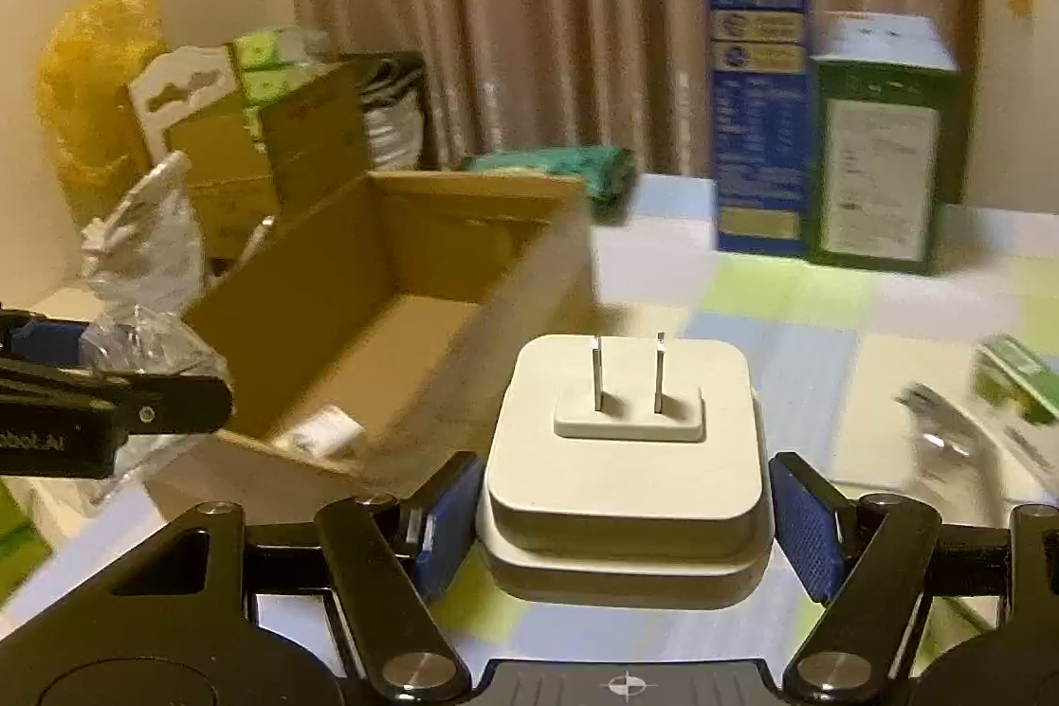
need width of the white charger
4.9 cm or so.
